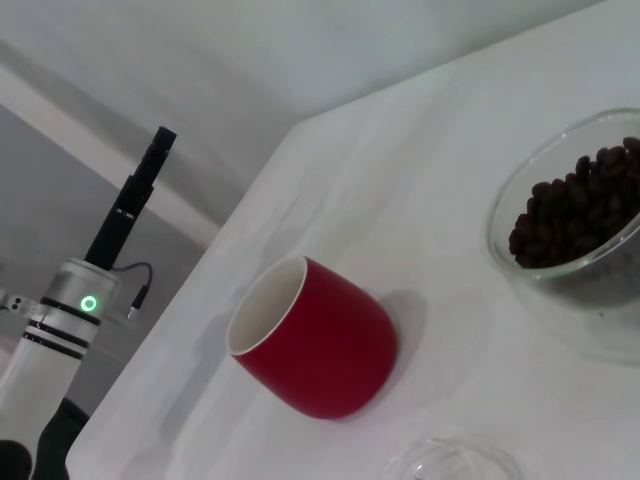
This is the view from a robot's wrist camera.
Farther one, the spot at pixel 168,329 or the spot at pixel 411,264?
the spot at pixel 168,329
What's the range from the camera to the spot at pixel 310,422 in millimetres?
404 mm
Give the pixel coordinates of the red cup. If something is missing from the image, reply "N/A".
320,346
